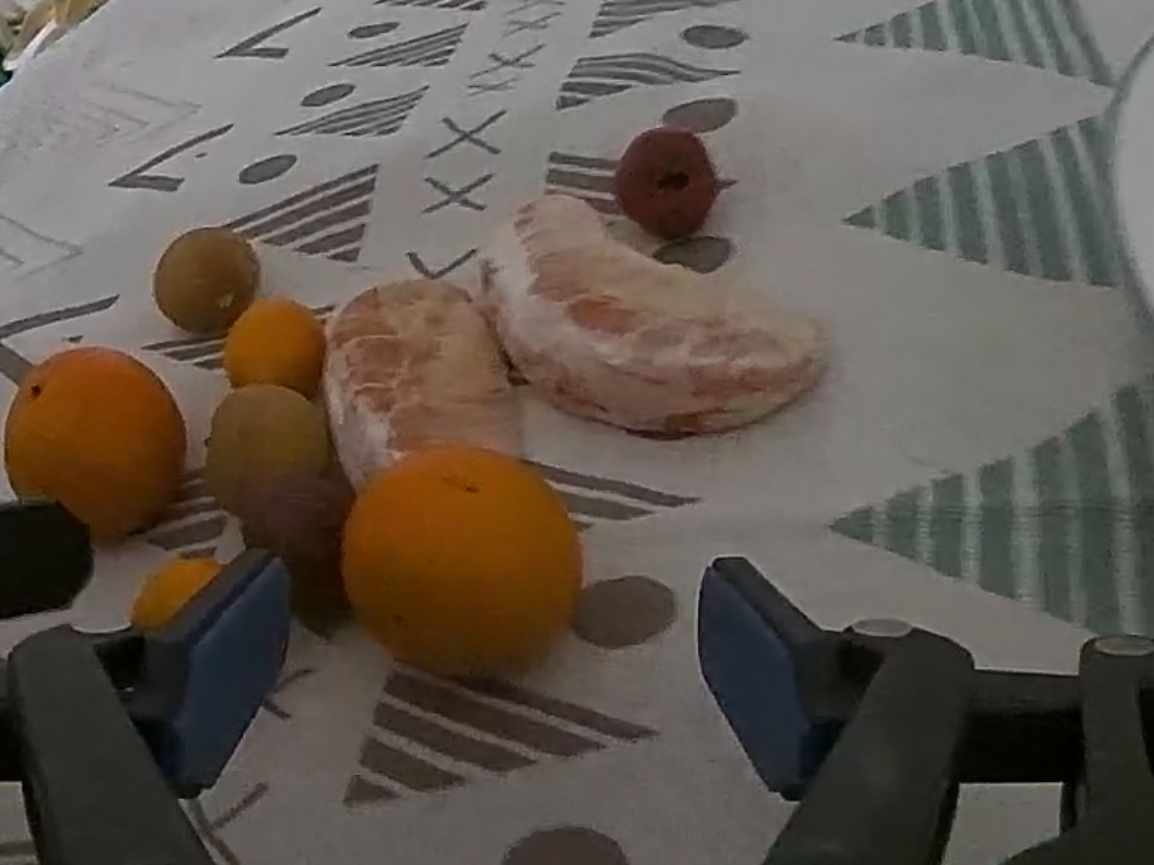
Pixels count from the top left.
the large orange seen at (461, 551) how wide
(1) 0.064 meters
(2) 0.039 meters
(2)
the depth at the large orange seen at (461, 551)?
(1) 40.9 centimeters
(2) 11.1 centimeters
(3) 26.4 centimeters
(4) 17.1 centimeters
(4)
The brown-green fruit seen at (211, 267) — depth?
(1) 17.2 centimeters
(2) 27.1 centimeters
(2)
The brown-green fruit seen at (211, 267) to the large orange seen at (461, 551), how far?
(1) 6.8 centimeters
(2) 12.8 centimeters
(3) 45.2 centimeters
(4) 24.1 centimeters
(2)
